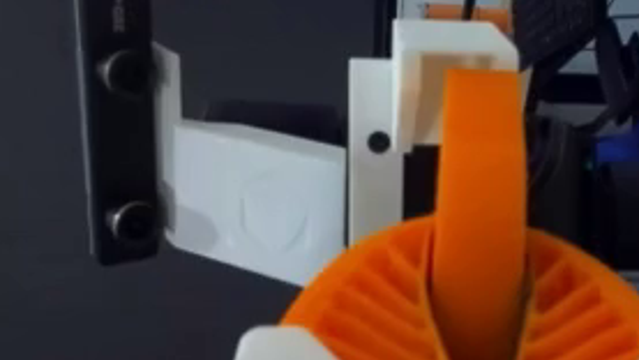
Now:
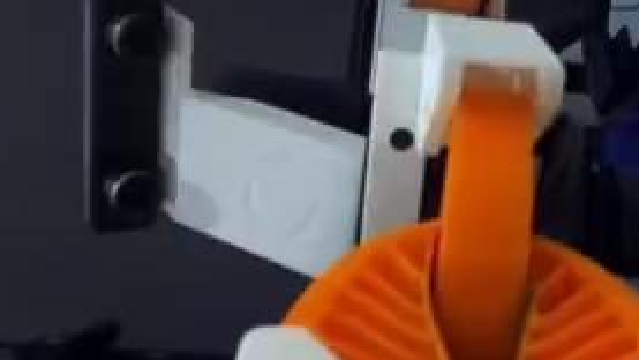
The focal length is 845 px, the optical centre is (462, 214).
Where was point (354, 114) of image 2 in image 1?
[337, 127]
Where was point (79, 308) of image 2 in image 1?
[128, 357]
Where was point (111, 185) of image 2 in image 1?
[112, 217]
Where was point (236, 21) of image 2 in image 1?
[259, 66]
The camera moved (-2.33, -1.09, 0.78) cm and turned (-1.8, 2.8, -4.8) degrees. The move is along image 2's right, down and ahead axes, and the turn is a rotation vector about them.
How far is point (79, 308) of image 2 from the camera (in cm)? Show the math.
In image 1: (128, 357)
Lens distortion: small
With the camera's turn undone = (128, 357) rotated by (1.8, -2.8, 4.8) degrees = (71, 302)
Disparity in x = 71 - 79 = -8 px, too small to triangulate
Depth by eye: about 214.7 cm
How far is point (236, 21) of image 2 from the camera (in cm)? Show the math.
In image 1: (259, 66)
Lens distortion: small
With the camera's turn undone = (259, 66) rotated by (1.8, -2.8, 4.8) degrees = (228, 18)
Disparity in x = 228 - 236 = -8 px, too small to triangulate
Depth by eye: about 246.0 cm
